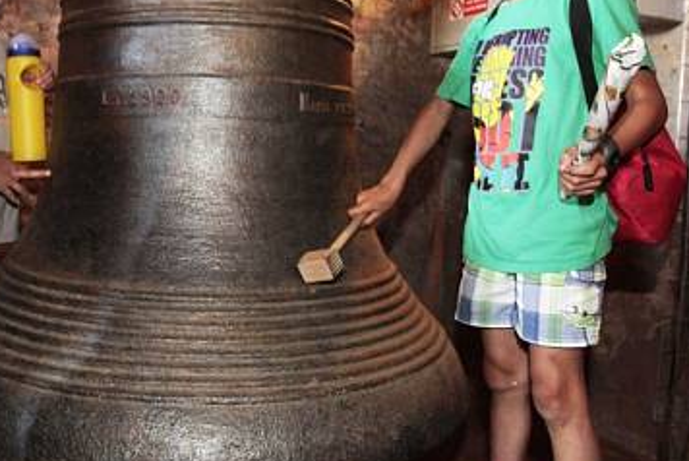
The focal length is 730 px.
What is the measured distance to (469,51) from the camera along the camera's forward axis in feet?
6.07

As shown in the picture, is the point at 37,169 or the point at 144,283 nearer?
the point at 144,283

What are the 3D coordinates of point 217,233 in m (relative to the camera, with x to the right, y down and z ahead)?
(-0.27, 0.00, 1.53)

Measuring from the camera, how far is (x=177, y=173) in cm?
153

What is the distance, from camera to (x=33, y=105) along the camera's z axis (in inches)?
81.9

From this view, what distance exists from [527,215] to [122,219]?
869mm

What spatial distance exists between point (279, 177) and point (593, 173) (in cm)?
63

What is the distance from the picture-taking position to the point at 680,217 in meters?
2.81

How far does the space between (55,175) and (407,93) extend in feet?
8.19

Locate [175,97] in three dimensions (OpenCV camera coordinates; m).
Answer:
(-0.37, -0.29, 1.53)

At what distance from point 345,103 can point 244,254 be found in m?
0.48

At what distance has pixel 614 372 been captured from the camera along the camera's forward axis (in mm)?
3096

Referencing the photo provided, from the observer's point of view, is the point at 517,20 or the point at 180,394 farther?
the point at 517,20

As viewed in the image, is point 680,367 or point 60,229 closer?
point 60,229

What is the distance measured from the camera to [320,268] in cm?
156

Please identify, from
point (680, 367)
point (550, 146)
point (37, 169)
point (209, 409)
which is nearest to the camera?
point (209, 409)

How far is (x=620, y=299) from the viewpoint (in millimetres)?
3056

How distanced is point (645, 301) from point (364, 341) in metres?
1.79

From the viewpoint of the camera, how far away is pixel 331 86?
1.71 m

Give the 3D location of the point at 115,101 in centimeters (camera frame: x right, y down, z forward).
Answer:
(-51, -29, 156)

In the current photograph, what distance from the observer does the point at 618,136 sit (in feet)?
4.90

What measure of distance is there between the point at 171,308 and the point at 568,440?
0.88m

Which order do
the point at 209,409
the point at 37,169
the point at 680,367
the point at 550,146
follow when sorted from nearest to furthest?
the point at 209,409
the point at 550,146
the point at 37,169
the point at 680,367
